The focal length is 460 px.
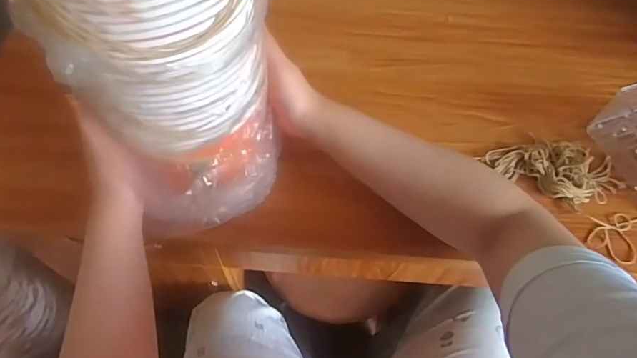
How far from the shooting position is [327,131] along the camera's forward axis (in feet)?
1.578

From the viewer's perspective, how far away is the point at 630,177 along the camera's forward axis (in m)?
0.572

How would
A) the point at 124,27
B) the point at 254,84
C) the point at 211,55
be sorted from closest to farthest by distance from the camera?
1. the point at 124,27
2. the point at 211,55
3. the point at 254,84

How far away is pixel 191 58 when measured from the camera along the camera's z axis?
1.105ft

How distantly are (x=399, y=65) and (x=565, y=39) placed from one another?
9.62 inches

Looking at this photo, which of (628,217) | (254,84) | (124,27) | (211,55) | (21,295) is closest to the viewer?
(124,27)

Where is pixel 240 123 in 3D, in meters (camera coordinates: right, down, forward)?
(-0.073, -0.052, 0.430)

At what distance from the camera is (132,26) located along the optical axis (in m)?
0.298

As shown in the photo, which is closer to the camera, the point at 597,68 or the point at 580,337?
the point at 580,337

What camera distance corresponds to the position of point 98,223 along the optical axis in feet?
1.389

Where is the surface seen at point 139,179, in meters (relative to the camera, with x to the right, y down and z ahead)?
(-0.178, 0.000, 0.452)

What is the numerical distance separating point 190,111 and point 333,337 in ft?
3.008

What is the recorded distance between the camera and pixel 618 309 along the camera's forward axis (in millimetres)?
300

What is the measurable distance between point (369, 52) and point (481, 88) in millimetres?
171

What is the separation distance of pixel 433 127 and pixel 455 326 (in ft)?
0.998

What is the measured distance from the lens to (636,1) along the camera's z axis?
736 millimetres

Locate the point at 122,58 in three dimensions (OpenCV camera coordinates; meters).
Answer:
(-0.138, -0.085, 0.320)

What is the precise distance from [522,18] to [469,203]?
16.45 inches

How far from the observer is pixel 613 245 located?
1.733 ft

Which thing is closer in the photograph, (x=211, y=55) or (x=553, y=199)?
(x=211, y=55)

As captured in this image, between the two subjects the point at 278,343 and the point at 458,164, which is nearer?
the point at 458,164

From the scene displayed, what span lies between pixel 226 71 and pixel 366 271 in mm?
398

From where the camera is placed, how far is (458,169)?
0.448 m
